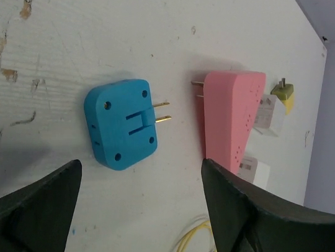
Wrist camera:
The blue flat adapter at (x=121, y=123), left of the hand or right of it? Pretty sure it's left.
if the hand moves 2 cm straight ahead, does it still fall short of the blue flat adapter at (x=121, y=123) yep
